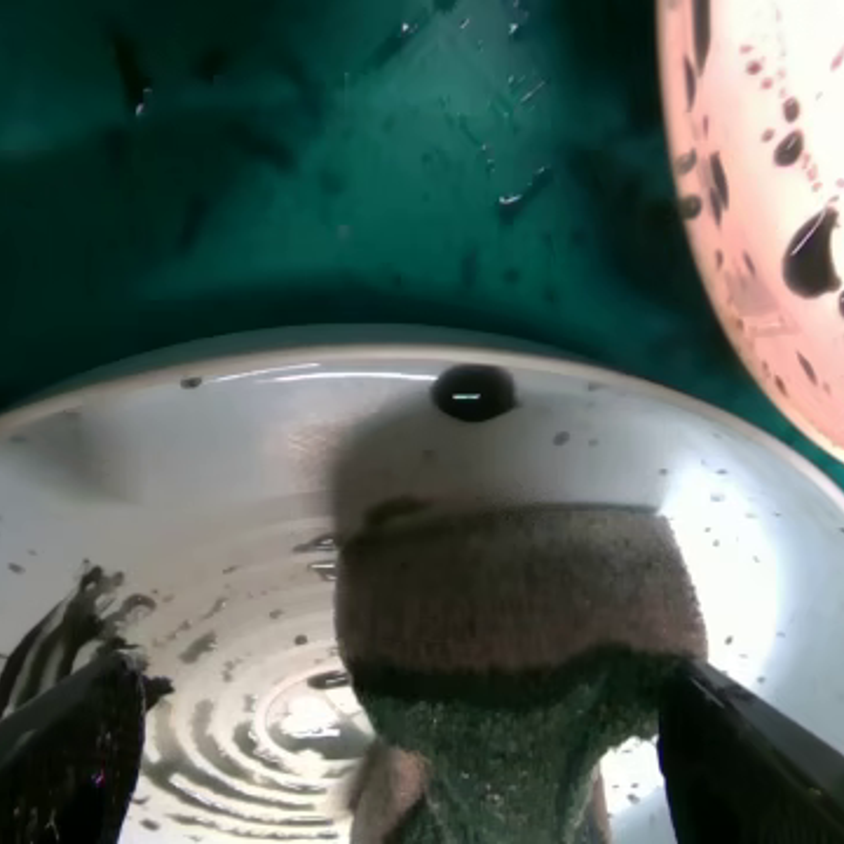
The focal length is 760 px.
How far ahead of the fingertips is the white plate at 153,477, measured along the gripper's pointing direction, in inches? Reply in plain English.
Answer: Counting only the direction the gripper points, the white plate at 153,477 is ahead of the jaw tips by 0.6 in.
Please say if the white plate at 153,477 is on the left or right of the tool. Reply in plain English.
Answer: From the hand's current position, the white plate at 153,477 is to the left.
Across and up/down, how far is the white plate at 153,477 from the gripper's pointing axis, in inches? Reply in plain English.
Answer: To line the gripper up with the white plate at 153,477 in its own frame, it should move 1.3 in to the left and 0.9 in up.
